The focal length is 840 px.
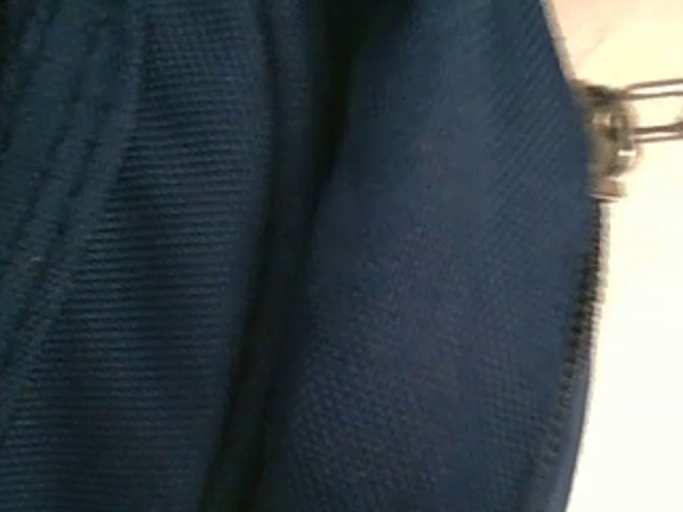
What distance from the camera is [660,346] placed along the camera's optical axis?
8.54 inches

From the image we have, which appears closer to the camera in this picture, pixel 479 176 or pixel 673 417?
pixel 479 176

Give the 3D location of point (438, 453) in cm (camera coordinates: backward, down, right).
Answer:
(-8.0, 1.9, 1.0)

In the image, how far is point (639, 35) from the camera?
9.08 inches

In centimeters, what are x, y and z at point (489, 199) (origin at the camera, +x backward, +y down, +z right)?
(-8.4, -0.5, 1.5)

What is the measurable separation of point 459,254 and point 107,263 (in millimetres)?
36

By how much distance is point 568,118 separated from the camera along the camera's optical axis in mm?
89

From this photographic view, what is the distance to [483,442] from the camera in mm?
81

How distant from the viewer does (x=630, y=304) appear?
0.218 m

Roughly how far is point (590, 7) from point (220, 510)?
0.613 ft

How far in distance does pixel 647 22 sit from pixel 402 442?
189mm

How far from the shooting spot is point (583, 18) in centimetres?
23.0

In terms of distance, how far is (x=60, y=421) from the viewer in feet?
0.284

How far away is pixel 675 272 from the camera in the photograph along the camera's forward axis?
221 mm

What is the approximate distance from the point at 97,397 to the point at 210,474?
14 millimetres

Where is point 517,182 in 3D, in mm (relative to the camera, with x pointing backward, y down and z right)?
(-85, -7, 18)

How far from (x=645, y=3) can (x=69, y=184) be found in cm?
19.3

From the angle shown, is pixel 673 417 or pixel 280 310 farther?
pixel 673 417

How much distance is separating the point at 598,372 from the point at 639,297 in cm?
2.3

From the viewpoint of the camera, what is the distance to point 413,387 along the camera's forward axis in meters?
0.081
